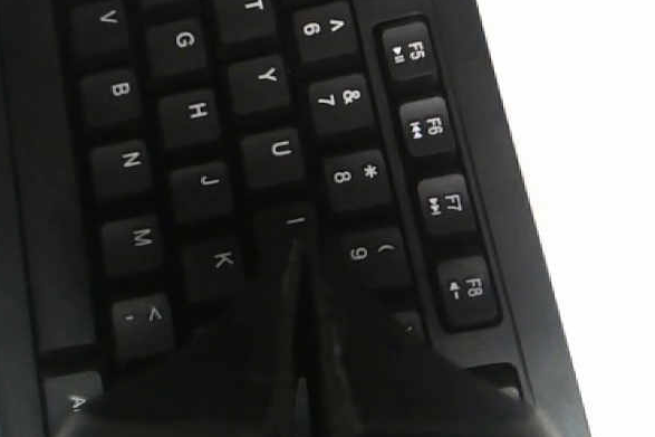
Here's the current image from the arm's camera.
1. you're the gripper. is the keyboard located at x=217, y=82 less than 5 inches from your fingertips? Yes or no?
yes
